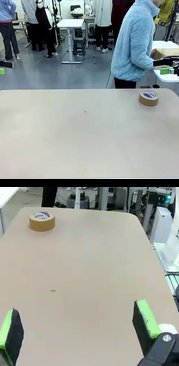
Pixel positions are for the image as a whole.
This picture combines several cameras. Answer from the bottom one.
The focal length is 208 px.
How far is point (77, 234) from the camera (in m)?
0.828
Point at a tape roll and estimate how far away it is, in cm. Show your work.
Position in the image: (42, 220)
Opposite edges: (28, 221), (54, 221)
Apparent size = 54 - 28 = 26 px
Real size: about 10.8 cm
Distance from the camera = focal length * real size / apparent size = 208 * 10.8 / 26 = 86.4 cm
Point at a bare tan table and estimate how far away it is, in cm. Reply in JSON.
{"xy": [74, 270], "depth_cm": 64.2}
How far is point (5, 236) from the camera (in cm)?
80.7
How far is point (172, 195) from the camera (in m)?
2.303
